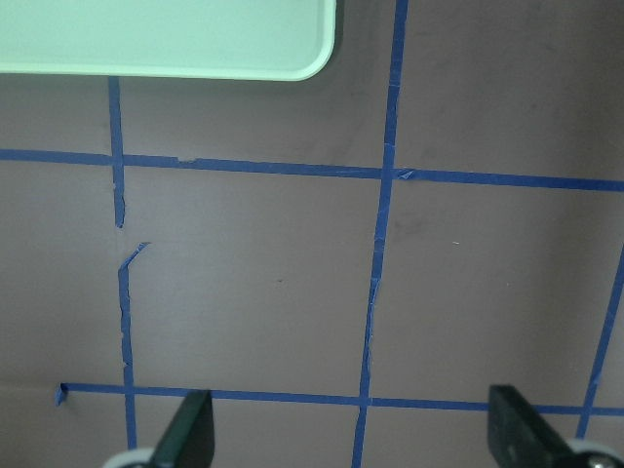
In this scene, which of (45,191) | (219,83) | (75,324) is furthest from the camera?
(75,324)

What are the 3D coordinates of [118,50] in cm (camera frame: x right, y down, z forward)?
(-16.6, -15.8, 38.4)

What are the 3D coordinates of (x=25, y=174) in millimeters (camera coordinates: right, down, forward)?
(-263, -56, 413)

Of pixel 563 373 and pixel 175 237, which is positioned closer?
pixel 175 237

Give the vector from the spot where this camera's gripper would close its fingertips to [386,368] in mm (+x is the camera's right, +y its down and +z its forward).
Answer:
(63, 78, 305)

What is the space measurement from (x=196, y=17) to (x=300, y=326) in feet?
0.97

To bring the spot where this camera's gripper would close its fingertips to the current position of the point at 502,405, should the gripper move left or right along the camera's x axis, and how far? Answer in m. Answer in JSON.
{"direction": "right", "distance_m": 0.044}

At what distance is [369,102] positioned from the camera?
1.299ft

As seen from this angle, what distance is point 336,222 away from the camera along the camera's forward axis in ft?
1.39

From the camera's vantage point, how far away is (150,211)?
0.42 metres

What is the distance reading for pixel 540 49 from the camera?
38.4 cm

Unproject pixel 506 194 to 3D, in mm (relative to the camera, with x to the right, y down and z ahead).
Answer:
(178, -38, 417)

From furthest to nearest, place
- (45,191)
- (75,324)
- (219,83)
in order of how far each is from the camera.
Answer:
(75,324) → (45,191) → (219,83)

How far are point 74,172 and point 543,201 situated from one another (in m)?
0.43

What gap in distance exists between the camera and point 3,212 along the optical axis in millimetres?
422

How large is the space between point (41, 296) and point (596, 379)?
1.869ft

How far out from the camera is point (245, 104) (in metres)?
0.40

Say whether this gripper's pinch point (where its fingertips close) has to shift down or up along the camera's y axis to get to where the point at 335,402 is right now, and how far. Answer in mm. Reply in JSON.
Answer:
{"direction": "down", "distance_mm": 117}

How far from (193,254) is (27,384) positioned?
233 mm

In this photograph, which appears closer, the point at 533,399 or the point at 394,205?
the point at 394,205

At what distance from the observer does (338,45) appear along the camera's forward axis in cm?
38.4

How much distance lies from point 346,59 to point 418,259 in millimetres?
194

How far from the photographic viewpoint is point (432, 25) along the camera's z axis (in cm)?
38.0

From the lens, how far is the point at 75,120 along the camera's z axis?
15.75 inches

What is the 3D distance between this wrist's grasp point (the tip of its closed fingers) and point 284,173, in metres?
0.28

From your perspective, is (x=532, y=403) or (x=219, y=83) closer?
(x=219, y=83)

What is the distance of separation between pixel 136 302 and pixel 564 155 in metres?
0.43
